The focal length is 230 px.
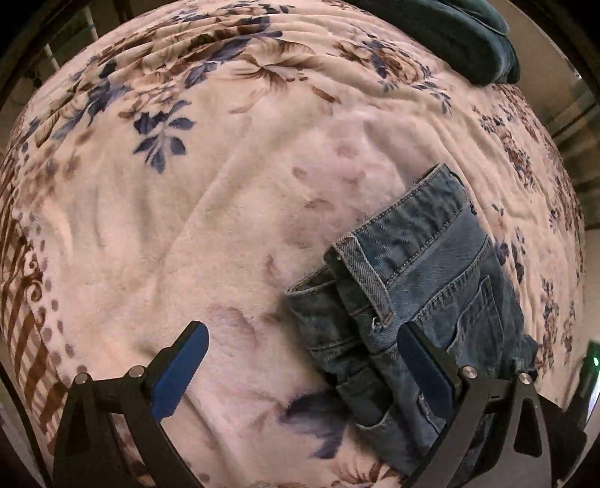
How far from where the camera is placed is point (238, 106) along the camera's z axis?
144mm

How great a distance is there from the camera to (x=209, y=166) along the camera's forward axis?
13.2cm

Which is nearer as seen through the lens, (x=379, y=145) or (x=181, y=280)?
(x=181, y=280)

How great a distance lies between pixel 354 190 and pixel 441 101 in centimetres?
21.5

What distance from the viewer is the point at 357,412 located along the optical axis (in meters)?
0.119

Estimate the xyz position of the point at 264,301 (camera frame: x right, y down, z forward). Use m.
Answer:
(-0.023, 0.026, 0.131)

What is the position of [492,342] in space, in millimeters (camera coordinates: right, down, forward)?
(187, 85, 159)

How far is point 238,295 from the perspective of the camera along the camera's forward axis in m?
0.127

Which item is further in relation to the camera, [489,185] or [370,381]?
[489,185]

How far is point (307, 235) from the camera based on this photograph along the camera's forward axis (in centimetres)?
14.5

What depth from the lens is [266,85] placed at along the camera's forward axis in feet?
0.508

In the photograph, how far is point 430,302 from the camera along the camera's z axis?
0.421 ft

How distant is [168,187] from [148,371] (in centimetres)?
10.8

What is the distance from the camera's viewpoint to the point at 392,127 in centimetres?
18.2

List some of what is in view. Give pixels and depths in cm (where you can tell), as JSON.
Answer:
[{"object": "floral blanket", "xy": [187, 225], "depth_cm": 12.4}, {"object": "dark teal cushion", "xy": [450, 33]}, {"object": "blue denim pants", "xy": [423, 293], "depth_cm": 12.7}]

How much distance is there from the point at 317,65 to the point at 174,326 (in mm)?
250

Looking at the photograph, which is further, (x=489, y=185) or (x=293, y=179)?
(x=489, y=185)

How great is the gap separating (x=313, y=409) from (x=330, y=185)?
0.493ft
